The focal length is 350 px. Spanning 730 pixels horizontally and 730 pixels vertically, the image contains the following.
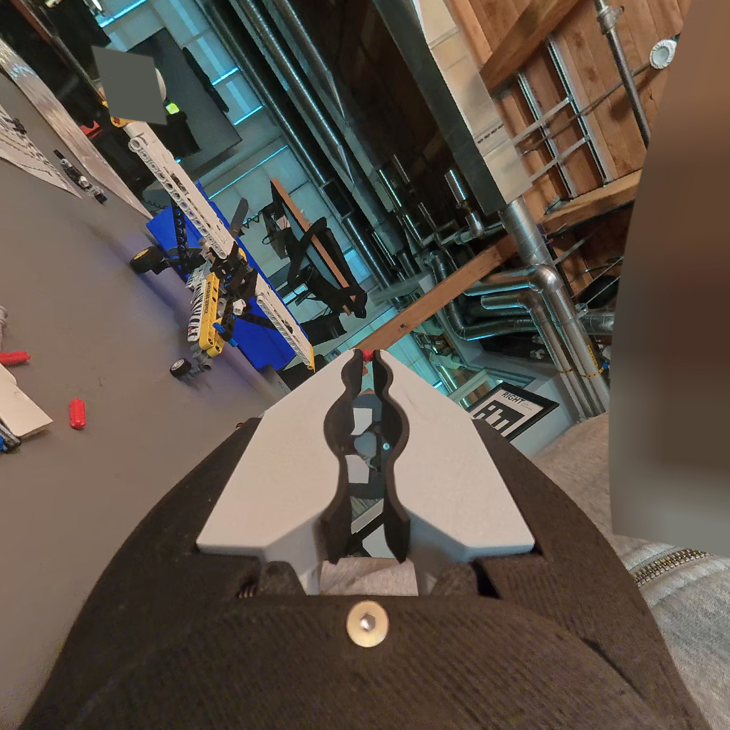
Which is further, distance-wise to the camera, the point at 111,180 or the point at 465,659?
the point at 111,180

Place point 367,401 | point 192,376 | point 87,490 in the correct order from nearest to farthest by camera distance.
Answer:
point 87,490, point 192,376, point 367,401

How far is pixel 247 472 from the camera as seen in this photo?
78 mm

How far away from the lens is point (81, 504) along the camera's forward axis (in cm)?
12.2

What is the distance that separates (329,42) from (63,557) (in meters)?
5.845

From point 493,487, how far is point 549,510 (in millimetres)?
11

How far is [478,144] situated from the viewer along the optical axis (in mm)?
2604

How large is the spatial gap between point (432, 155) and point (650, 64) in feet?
6.769

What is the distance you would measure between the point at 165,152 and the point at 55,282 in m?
0.171

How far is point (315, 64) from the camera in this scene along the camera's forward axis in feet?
14.486

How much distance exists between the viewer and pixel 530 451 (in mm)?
2960

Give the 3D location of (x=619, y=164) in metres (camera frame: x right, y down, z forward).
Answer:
(1.905, -1.482, 2.666)

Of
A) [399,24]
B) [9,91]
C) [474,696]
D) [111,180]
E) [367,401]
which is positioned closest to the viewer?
[474,696]

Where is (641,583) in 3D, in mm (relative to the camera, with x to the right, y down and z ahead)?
(151, 120, 180)

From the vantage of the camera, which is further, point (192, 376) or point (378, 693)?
point (192, 376)

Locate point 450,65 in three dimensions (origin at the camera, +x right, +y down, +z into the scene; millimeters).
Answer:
(582, -2009, 2489)

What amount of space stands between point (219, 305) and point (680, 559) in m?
0.378

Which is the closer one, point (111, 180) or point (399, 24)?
point (111, 180)

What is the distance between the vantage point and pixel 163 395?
233mm

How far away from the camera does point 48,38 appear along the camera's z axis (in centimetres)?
173.2

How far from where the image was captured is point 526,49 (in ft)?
8.419

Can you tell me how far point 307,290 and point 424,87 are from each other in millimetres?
1723

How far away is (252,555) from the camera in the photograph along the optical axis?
0.062 m
